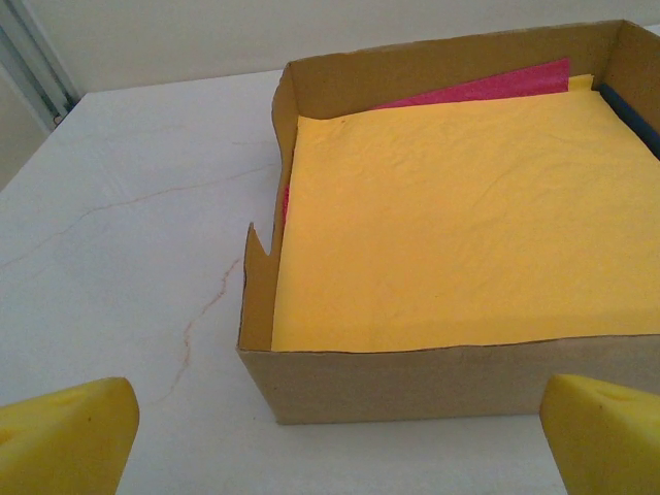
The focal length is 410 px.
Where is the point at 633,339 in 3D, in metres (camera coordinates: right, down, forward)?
(0.080, 0.024, 0.106)

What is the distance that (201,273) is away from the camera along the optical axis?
21.9cm

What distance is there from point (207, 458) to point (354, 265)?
0.329 ft

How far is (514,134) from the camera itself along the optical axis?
24.5 cm

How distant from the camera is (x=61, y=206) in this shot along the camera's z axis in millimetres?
277

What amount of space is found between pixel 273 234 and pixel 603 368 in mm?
140

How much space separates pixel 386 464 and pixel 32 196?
0.299 m

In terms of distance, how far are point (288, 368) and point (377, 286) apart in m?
0.074

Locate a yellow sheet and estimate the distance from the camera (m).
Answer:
[454,227], 0.202 m

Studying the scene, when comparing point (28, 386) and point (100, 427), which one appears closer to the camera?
point (100, 427)

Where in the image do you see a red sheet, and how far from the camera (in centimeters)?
[495,85], 26.6 centimeters

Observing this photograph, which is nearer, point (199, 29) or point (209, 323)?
point (209, 323)

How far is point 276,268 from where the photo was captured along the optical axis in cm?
19.1

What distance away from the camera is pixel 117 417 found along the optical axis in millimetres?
88

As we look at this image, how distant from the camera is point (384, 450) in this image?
0.487 feet

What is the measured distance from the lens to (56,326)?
206 millimetres

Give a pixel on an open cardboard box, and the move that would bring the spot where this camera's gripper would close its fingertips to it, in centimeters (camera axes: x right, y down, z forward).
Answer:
[413,387], offset (2.4, 0.9, 3.4)

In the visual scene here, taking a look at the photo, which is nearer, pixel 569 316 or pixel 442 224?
pixel 569 316

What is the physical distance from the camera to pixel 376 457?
14.7 cm

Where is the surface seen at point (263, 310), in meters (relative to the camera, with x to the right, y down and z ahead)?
(-0.026, 0.025, 0.156)
